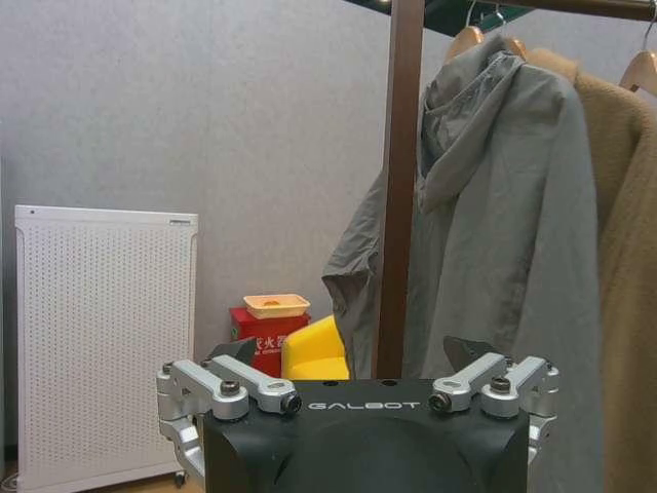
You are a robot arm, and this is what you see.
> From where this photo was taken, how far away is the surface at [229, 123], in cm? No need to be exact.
About 184 centimeters from the camera.
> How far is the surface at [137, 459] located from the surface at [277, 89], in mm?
roughly 1628 millimeters
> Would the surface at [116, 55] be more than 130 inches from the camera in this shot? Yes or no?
no
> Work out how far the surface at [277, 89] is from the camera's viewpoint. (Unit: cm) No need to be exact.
Depth: 192 centimeters.
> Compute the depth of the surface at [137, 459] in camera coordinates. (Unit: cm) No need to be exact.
The camera is 136 centimeters from the surface at [137, 459].
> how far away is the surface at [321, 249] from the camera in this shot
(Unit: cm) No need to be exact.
212 centimeters.
